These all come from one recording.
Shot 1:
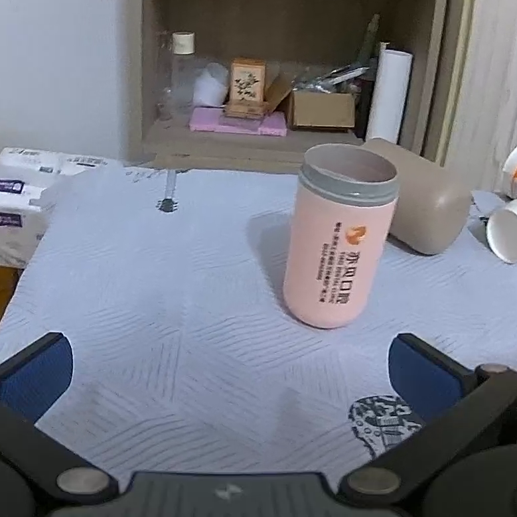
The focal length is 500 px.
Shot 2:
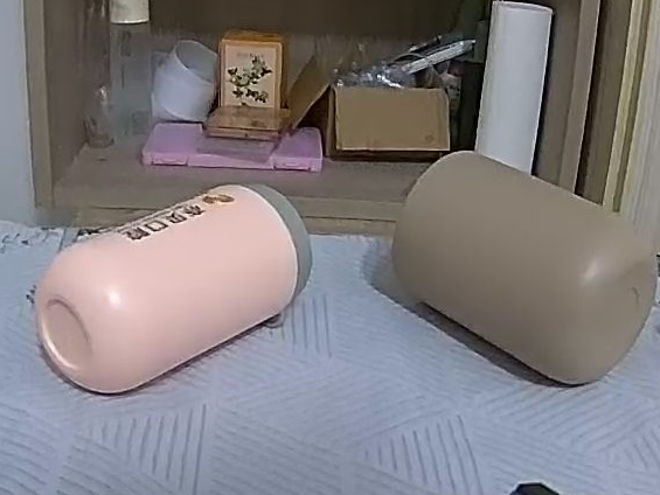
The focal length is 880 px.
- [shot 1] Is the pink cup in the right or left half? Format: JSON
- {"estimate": "right"}
